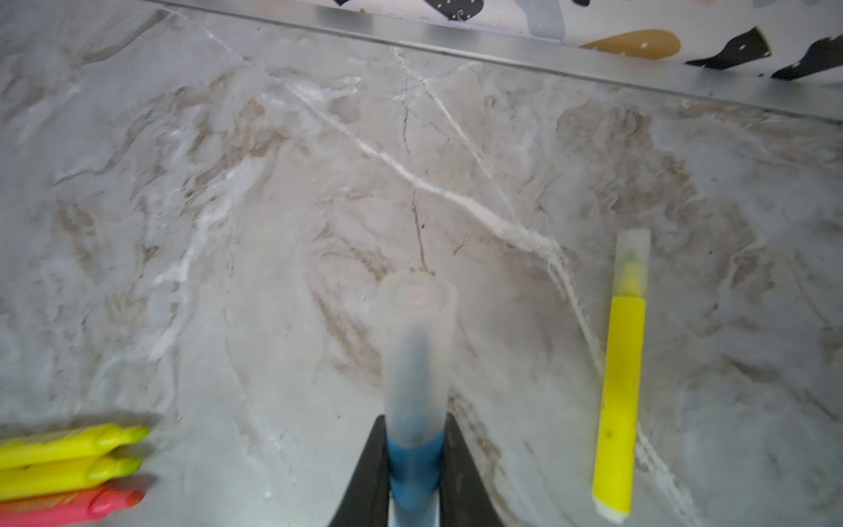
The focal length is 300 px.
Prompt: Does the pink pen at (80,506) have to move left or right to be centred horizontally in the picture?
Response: right

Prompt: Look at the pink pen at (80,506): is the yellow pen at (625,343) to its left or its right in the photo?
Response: right

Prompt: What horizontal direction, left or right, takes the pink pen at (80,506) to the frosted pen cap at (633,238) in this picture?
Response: right

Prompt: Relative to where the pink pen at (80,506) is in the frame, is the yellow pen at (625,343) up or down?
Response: up

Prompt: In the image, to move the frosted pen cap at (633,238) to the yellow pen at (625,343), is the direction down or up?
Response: down

